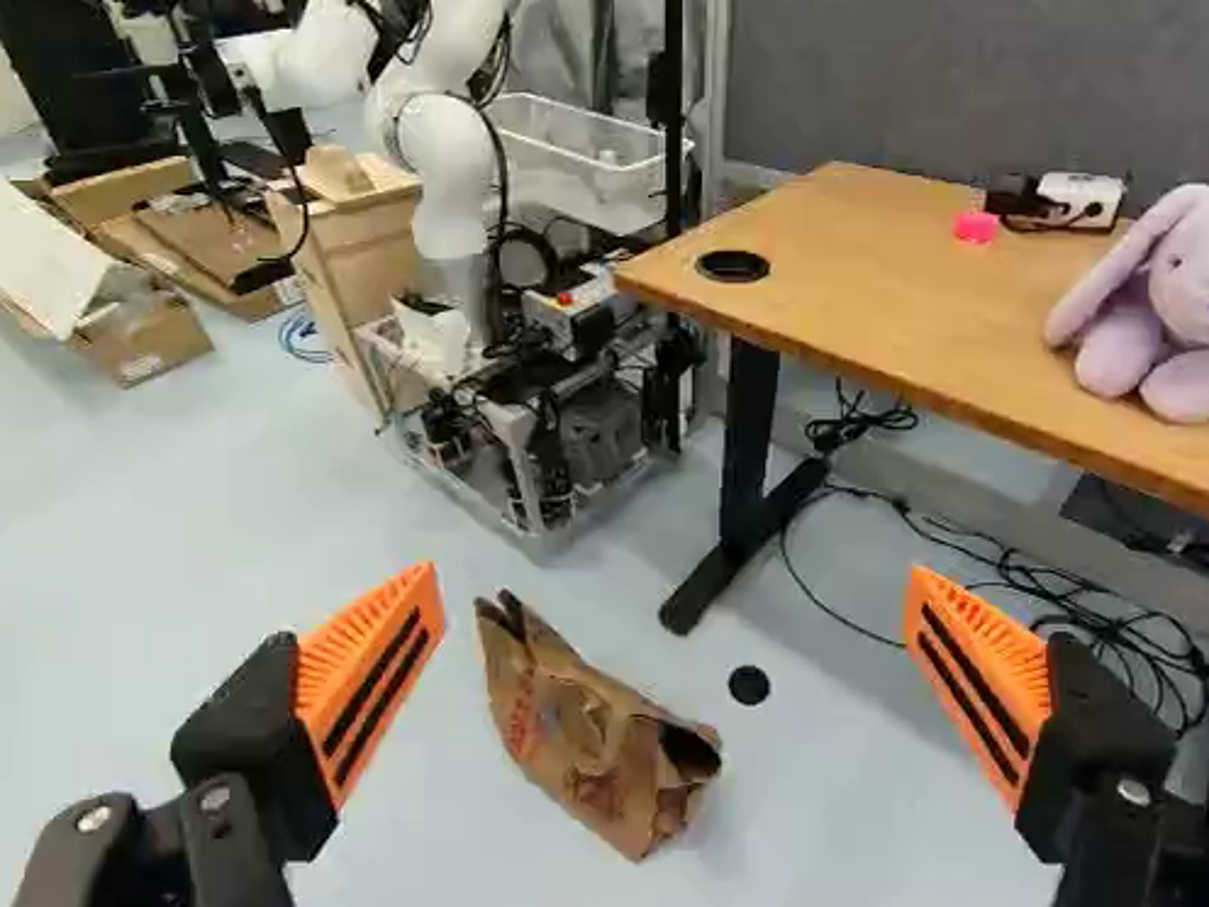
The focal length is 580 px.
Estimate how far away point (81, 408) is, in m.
1.609
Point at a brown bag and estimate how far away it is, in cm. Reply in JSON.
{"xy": [588, 735], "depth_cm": 76.0}
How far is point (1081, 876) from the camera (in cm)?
9.0
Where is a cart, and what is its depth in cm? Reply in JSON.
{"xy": [525, 442], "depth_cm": 99.1}
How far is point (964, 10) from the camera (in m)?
0.824
